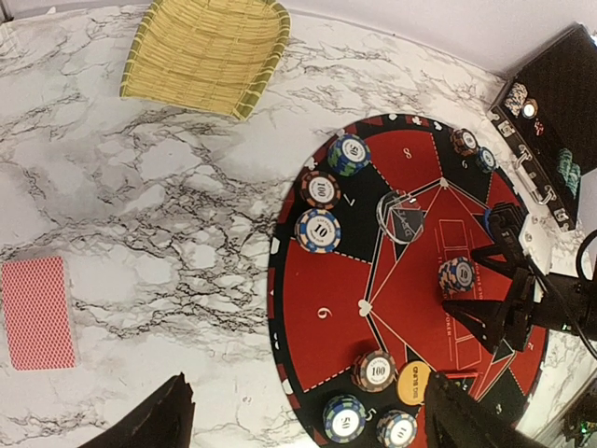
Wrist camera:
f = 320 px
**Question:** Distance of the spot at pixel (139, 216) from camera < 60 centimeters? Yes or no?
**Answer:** yes

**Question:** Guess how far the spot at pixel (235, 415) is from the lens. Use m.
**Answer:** roughly 0.234 meters

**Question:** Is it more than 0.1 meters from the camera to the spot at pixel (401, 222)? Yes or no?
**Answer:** yes

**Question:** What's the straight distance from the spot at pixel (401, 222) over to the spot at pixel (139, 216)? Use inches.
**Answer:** roughly 10.4 inches

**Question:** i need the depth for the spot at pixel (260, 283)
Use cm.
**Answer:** roughly 27.3 centimeters

